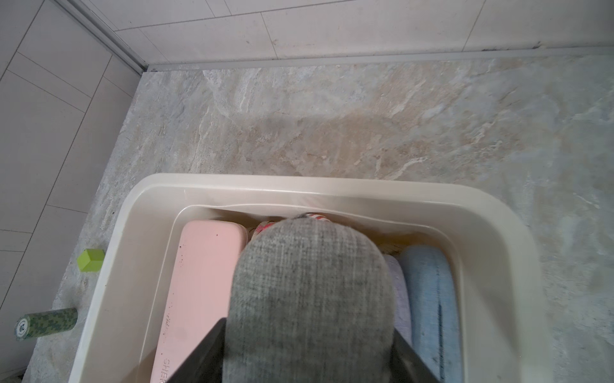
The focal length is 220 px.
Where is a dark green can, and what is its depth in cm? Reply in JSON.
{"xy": [46, 323], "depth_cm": 39.3}
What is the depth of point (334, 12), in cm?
34.5
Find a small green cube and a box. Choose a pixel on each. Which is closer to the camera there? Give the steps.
Small green cube: at (90, 260), depth ≈ 42.4 cm
Box: at (298, 185), depth ≈ 16.8 cm
Comparison: 16.8 < 42.4
Closer: box
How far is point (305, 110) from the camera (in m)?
0.393
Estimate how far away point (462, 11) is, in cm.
30.1
